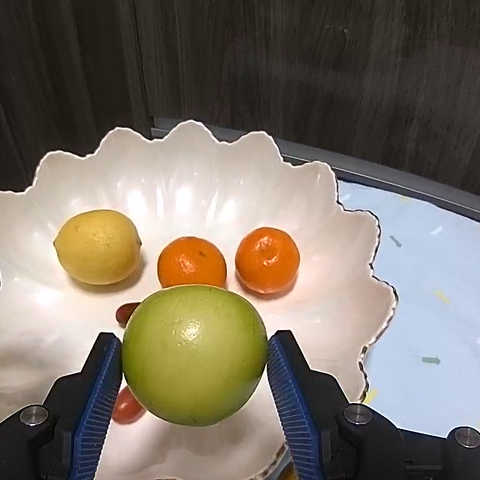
the green apple measured width ... 44mm
camera range to the bowl @ (179, 184) ... 326mm
